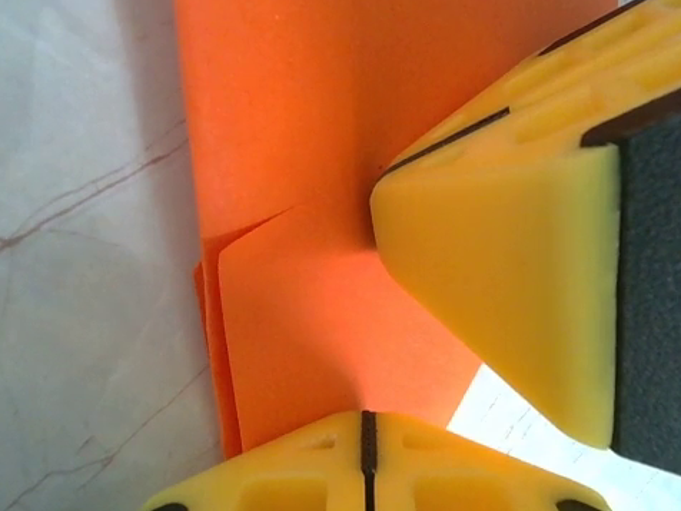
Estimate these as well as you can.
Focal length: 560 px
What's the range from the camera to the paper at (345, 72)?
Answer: 75 mm from the camera.
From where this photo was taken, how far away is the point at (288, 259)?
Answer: It's 78 mm away.
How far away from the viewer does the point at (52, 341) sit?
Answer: About 62 mm from the camera.
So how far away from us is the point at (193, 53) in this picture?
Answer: 62 mm.
